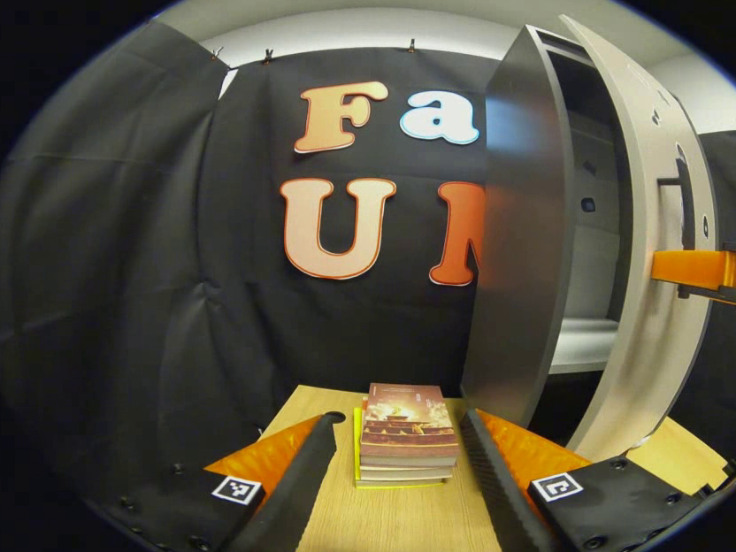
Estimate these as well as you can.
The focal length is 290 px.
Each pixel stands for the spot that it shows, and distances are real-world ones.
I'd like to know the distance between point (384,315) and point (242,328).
46 cm
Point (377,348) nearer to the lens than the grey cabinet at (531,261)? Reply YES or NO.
NO
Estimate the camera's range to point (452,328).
75 cm
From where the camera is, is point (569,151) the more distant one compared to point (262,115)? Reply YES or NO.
NO
